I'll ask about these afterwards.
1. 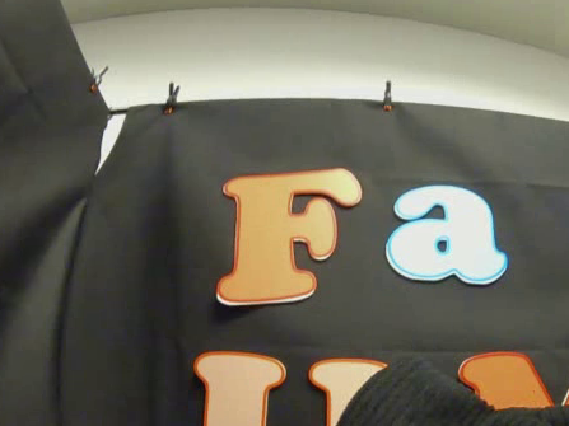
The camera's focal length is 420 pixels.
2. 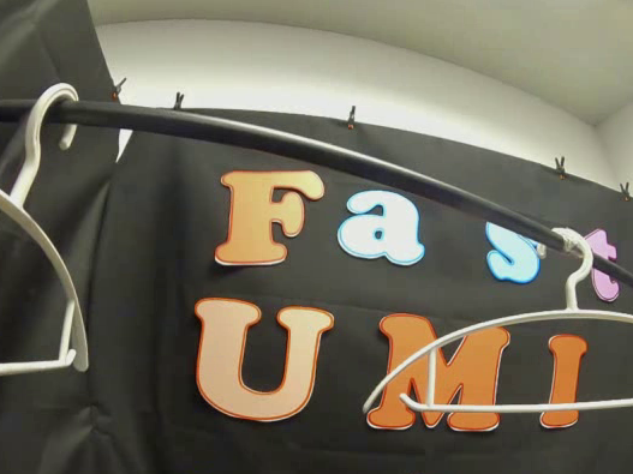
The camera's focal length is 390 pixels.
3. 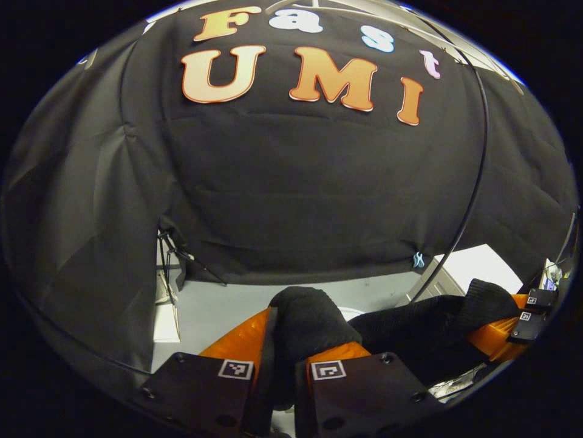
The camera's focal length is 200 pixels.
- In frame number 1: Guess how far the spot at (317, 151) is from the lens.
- roughly 0.869 m
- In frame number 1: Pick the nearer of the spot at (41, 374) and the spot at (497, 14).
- the spot at (41, 374)
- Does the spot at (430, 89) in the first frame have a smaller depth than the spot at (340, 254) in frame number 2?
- nope
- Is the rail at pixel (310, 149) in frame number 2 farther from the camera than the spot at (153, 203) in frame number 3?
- nope
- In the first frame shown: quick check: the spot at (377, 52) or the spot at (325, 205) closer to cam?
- the spot at (325, 205)
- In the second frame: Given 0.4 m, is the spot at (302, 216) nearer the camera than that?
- nope
